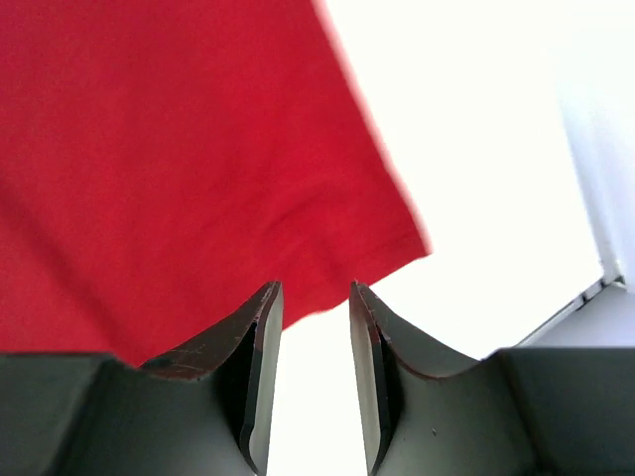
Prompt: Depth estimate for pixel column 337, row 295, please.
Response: 347 mm

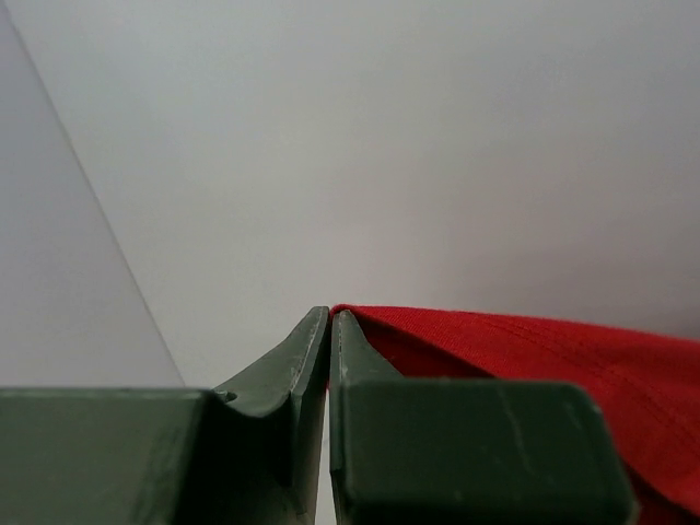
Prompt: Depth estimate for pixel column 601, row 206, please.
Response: 350 mm

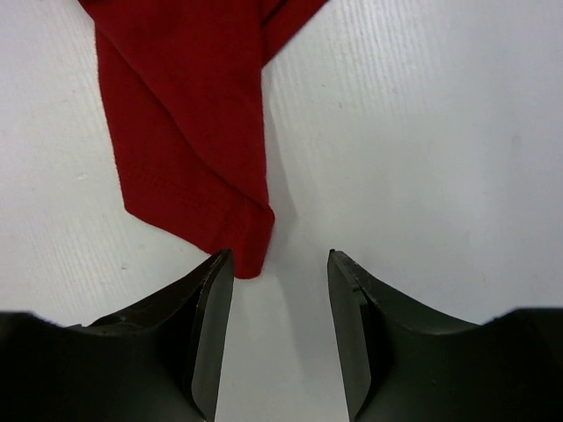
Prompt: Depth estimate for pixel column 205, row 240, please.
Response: 180 mm

